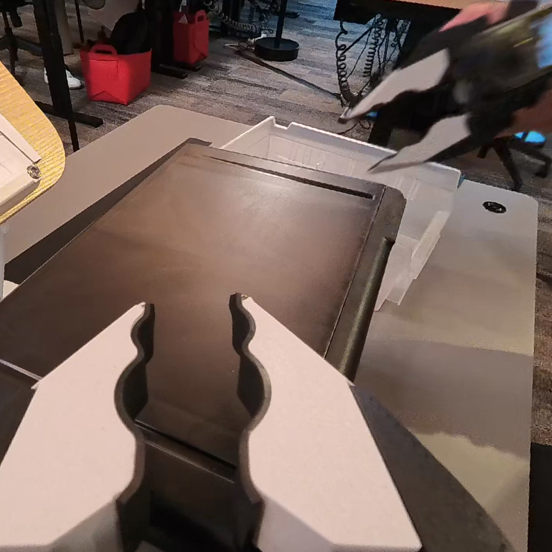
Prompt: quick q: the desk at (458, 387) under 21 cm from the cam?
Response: No

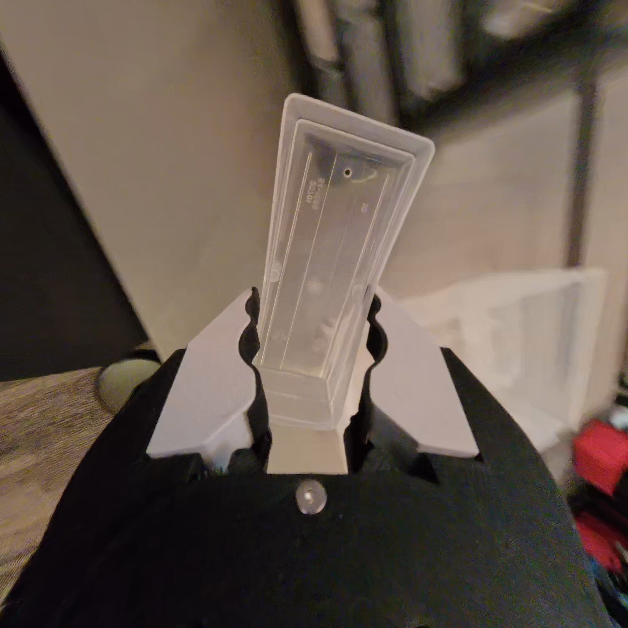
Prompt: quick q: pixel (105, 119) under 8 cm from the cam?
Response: No

